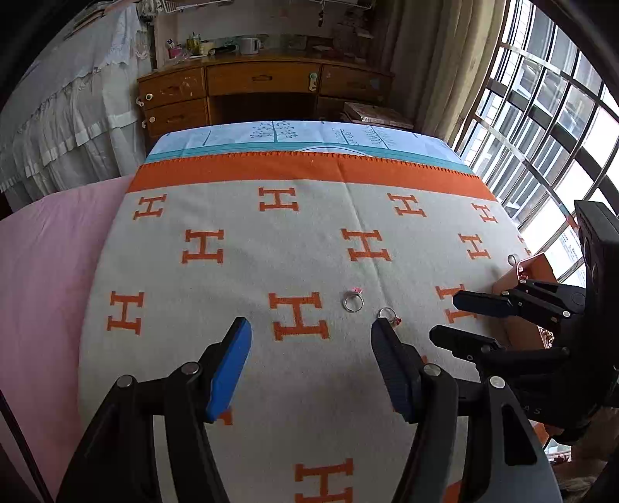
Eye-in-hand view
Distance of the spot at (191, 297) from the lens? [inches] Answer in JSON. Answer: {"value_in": 7.8}
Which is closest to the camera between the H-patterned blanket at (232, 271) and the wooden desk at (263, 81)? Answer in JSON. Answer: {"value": "H-patterned blanket"}
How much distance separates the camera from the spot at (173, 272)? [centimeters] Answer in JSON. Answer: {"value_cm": 21.1}
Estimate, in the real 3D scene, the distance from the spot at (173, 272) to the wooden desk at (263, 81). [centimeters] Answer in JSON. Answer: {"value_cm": 97.5}
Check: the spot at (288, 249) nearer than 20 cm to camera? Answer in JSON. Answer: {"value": false}
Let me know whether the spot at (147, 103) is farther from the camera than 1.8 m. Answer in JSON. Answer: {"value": false}
